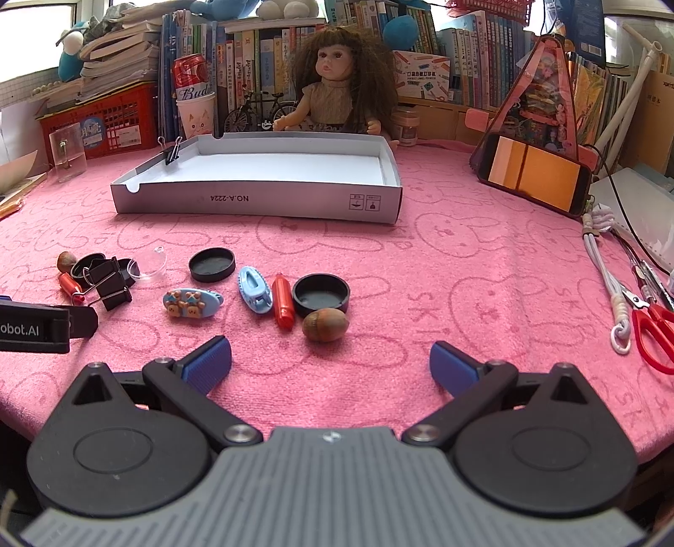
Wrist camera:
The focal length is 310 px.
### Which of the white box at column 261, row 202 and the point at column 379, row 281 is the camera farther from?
the white box at column 261, row 202

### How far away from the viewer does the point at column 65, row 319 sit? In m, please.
0.125 m

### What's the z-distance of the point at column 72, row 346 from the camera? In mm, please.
144 mm

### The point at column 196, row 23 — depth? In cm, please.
46.2 cm

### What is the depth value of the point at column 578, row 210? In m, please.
0.328 m

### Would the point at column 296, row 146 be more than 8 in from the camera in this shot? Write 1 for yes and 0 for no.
1

